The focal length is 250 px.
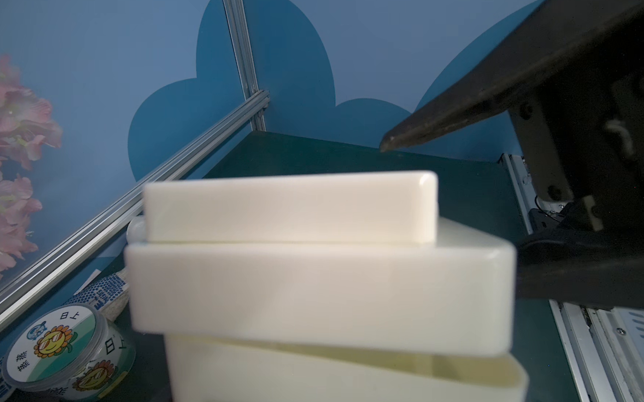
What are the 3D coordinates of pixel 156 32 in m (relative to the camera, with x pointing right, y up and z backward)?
(-0.299, 0.284, -0.465)

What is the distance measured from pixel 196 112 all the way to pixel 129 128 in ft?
0.513

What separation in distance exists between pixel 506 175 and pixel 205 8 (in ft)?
2.499

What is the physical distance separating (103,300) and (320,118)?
590 mm

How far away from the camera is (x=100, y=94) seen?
1.290 ft

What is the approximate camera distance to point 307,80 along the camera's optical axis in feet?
2.183

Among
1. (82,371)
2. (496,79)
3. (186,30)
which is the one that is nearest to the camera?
(496,79)

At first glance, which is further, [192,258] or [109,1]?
[109,1]

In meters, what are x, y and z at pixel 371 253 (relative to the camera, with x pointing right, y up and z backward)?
(0.009, -0.010, -0.047)

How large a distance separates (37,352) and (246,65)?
647mm

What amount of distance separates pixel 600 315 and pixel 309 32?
0.725m

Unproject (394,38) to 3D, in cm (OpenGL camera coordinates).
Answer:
(16.0, 33.1, -55.7)

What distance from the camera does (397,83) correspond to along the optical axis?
0.603 m

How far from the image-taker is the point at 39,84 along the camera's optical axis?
32.8 cm

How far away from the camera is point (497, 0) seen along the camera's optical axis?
1.569 feet

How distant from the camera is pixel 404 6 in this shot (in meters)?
0.524

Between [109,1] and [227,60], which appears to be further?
[227,60]

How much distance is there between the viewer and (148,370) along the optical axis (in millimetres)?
304

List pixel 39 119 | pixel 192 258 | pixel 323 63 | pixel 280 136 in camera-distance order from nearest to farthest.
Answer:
pixel 192 258
pixel 39 119
pixel 323 63
pixel 280 136

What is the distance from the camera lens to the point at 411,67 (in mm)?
577

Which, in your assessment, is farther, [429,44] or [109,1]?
[429,44]

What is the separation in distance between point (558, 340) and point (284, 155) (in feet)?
1.986

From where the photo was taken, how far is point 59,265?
341 mm
